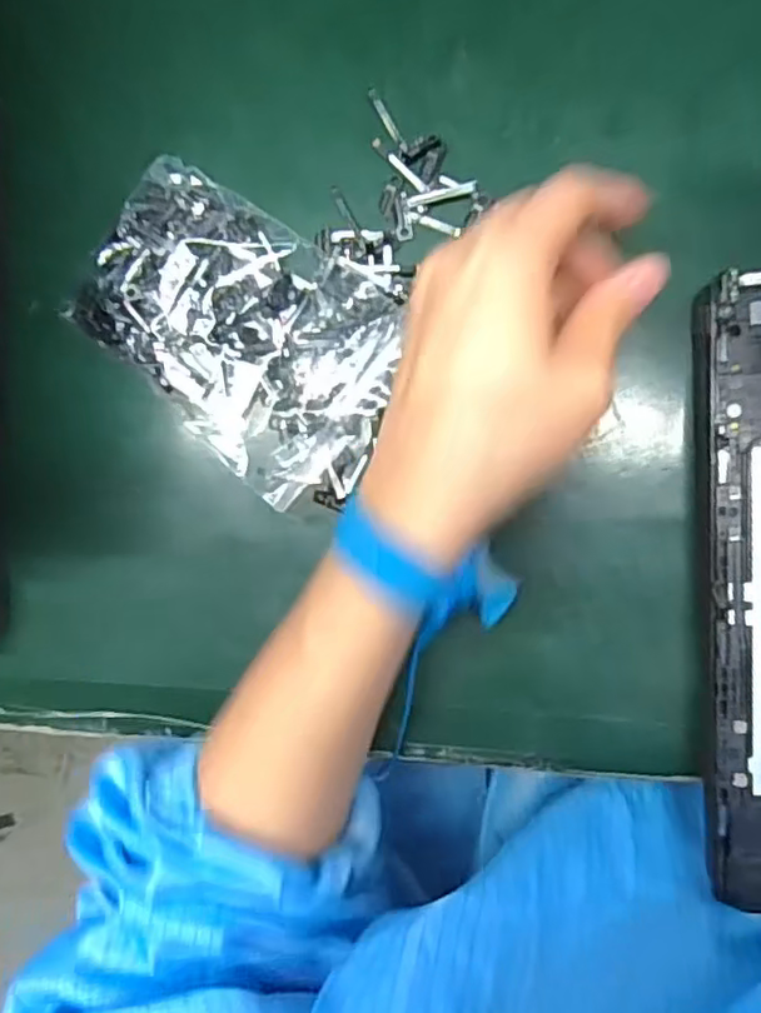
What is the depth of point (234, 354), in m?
0.321
